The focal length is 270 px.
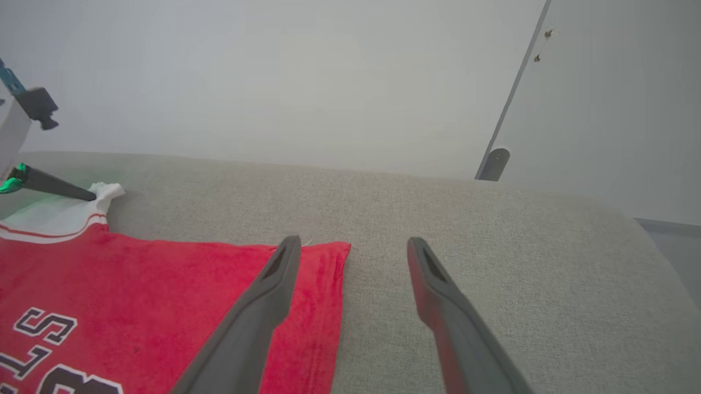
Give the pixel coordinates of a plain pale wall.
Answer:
(274, 82)

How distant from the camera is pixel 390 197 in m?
0.335

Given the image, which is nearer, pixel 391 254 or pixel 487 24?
pixel 391 254

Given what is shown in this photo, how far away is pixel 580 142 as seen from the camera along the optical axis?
1.771 ft

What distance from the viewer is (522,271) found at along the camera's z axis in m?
0.260

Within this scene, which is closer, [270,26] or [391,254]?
[391,254]

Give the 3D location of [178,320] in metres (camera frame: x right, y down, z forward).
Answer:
(-0.144, 0.087, 0.223)

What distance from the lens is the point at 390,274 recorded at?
25.3 cm

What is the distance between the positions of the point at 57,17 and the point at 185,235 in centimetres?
53.1

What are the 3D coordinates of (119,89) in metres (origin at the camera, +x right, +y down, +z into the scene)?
(-0.474, -0.263, 0.534)

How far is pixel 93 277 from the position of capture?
0.252 m

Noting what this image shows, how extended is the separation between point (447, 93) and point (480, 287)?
34.9cm

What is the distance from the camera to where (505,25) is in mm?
376

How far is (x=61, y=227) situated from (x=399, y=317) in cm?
39.0

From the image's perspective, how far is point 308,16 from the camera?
15.73 inches

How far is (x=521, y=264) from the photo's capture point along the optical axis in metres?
0.265

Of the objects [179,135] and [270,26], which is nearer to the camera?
[270,26]

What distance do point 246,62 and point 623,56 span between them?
633 mm
